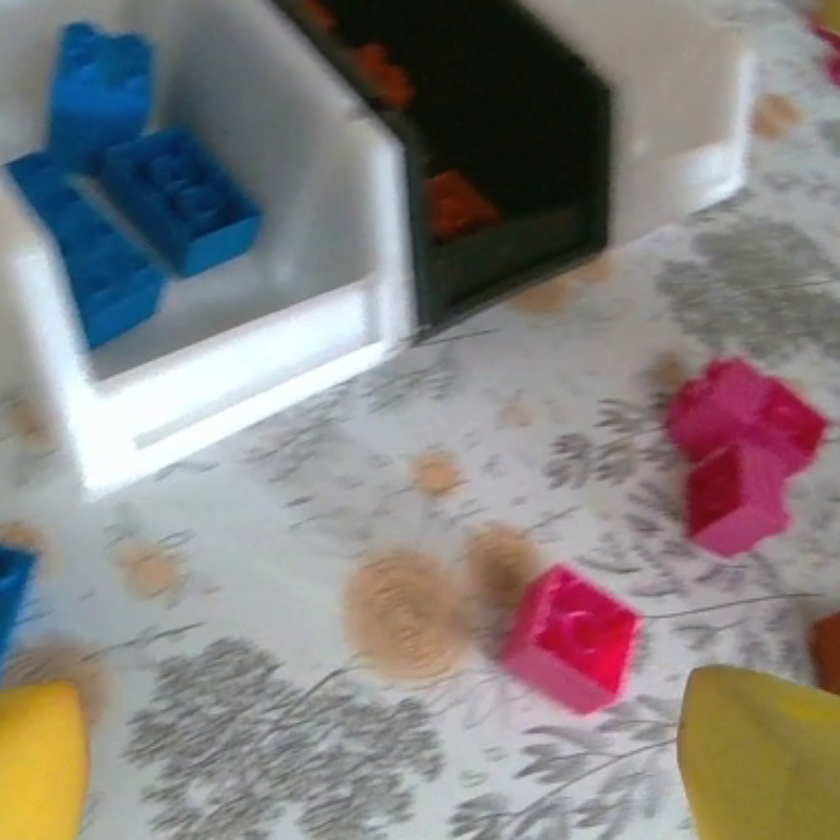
### Horizontally in the photo, is the path from the white bins located at <207, 353> to the black bin located at <516, 103> to the right or to the left?
Options: left | right
right

### So to get the black bin located at <516, 103> to the white bins located at <207, 353>, are we moving it closer to the camera or farther from the camera?
Options: farther | closer
closer

### which way does the black bin located at <516, 103> move in the image to get to the white bins located at <207, 353>, up or down?
Options: up | down
down

